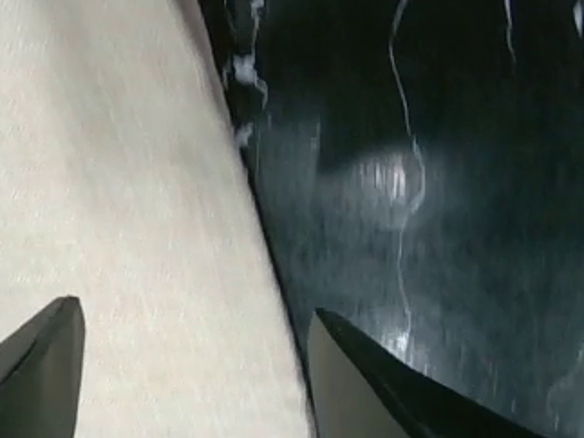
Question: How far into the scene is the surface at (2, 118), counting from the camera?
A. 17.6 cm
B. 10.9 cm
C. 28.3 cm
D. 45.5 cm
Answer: A

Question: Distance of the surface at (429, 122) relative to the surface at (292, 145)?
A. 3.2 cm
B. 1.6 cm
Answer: A

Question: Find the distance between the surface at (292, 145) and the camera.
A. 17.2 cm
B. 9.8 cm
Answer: A

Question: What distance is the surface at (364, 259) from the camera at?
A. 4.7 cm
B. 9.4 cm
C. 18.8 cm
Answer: C

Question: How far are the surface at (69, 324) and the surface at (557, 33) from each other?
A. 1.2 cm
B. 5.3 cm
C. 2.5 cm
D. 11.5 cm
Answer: D

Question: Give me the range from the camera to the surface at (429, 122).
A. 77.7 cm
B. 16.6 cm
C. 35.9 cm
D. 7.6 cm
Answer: B

